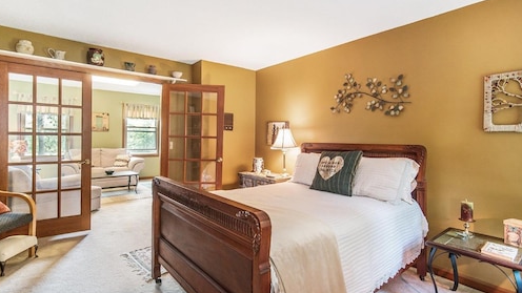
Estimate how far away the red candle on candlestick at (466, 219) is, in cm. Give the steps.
Edge pixels: (467, 200), (465, 237)
Physical span ≈ 29.2 cm
Apparent span = √((467 − 465)² + (237 − 200)²) = 37 px
Focal length ≈ 260 px
Depth = focal length × physical span / apparent span = 260 × 29.2 / 37 = 205.2 cm
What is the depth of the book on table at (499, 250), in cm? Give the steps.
Edge pixels: (482, 246), (517, 255)
Physical span ≈ 24.0 cm
Apparent span = √((517 − 482)² + (255 − 246)²) = 36 px
Depth = focal length × physical span / apparent span = 260 × 24.0 / 36 = 173.3 cm
